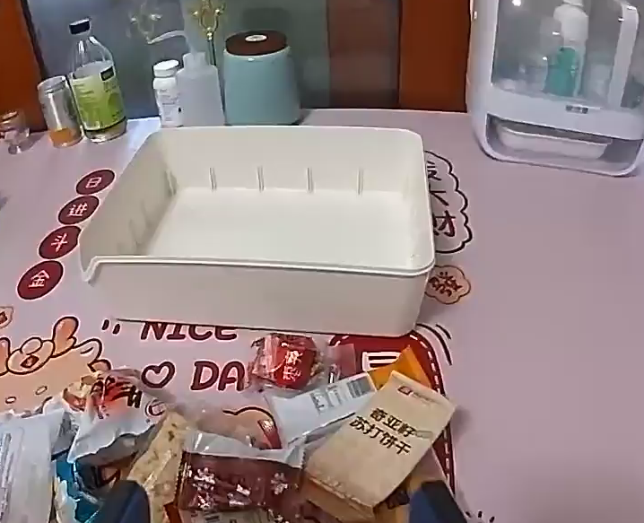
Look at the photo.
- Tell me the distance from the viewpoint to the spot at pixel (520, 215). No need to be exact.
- 63 cm.
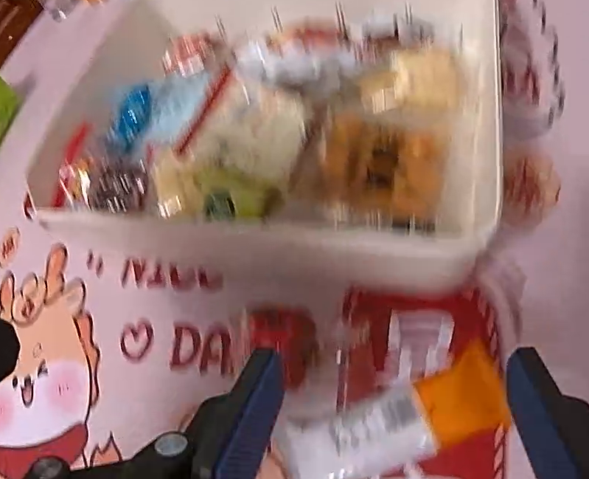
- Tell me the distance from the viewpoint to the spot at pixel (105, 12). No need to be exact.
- 55 cm.
